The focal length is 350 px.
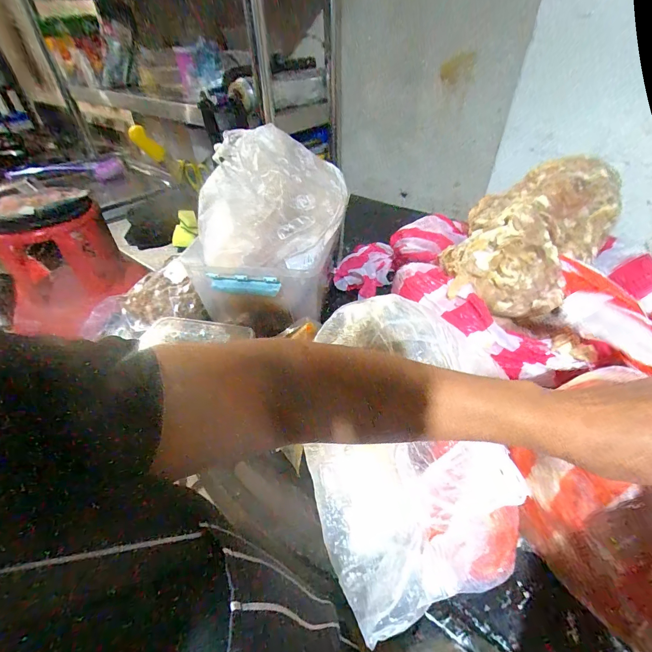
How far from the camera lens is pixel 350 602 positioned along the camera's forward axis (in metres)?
0.299

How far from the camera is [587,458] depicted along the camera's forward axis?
0.784 feet

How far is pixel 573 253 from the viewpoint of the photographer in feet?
1.338

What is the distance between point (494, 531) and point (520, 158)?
32.96 inches

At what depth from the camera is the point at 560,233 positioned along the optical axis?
43.1 cm

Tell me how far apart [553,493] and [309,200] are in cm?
46.3

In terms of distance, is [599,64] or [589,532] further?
[599,64]

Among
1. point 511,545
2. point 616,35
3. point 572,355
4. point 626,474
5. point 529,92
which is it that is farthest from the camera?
point 529,92

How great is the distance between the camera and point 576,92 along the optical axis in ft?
2.314

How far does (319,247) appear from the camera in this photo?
0.527 m

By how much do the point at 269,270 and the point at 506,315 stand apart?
32.1 cm

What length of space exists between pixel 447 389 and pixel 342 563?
192 mm

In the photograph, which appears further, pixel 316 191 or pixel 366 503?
pixel 316 191

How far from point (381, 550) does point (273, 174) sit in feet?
1.518

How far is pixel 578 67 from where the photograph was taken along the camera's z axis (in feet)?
2.237

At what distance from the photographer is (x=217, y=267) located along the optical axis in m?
0.517

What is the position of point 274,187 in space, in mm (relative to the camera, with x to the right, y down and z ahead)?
(-73, -194, 490)

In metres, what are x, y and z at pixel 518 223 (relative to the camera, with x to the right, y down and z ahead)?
(0.233, -0.124, 0.422)

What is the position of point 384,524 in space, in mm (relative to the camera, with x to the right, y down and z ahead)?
(54, 183, 322)

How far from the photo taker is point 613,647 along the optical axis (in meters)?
0.294

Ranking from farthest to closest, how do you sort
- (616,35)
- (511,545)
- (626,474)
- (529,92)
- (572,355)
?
(529,92)
(616,35)
(572,355)
(511,545)
(626,474)

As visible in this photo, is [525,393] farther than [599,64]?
No

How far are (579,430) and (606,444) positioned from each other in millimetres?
17
